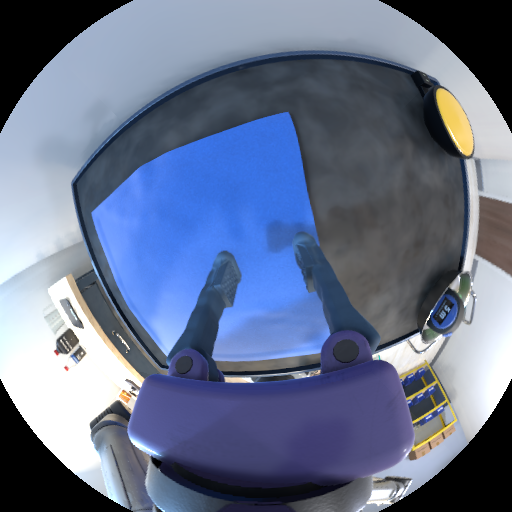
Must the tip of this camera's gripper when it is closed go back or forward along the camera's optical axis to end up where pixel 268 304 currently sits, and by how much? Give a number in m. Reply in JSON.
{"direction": "forward", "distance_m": 0.068}

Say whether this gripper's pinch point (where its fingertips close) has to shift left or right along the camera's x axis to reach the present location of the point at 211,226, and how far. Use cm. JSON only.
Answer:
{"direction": "left", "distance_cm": 5.5}

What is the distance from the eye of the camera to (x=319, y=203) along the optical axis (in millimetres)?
160

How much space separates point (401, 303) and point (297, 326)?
6.79 inches

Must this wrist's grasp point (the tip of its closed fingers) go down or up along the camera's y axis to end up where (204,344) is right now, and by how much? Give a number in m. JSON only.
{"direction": "down", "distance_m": 0.044}

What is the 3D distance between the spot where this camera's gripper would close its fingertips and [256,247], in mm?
47

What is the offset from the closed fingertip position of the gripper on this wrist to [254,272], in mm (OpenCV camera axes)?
(-9, 17, 55)

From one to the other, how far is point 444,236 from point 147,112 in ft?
1.495

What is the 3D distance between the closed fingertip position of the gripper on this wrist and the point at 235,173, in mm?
90

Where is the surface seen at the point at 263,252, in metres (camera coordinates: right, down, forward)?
(0.008, -0.004, 0.181)

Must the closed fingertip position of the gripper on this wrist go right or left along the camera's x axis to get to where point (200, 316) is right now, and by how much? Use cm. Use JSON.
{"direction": "left", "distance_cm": 3.8}

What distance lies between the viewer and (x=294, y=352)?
0.232 meters

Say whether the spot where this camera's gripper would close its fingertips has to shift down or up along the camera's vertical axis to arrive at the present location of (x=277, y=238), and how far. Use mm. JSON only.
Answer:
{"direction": "up", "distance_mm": 20}

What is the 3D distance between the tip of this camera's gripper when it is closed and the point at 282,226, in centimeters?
5.0

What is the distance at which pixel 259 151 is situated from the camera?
0.145 meters

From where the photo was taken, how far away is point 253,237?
177 mm

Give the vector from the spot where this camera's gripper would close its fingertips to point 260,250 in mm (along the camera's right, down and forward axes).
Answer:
(-3, -8, 45)

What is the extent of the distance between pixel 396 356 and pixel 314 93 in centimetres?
286.8

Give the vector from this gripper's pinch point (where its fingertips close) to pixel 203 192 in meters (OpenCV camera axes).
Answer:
(-0.062, -0.068, 0.029)

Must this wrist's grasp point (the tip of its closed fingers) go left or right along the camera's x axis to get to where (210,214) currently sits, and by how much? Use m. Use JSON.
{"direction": "left", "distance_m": 0.056}
